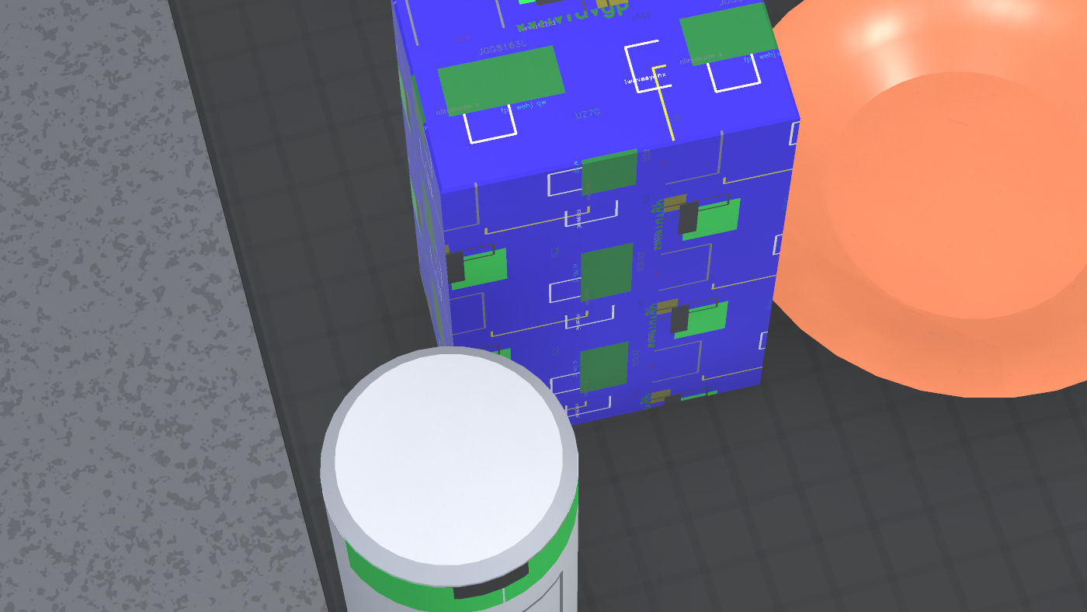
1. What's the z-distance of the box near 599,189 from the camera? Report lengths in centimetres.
72.0
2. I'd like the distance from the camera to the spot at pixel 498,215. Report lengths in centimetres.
72.0
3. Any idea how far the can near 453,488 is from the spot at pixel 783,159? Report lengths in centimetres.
11.9
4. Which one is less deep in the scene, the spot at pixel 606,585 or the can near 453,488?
can near 453,488
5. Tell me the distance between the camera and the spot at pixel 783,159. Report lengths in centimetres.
72.9
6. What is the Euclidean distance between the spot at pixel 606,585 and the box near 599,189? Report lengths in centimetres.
16.0
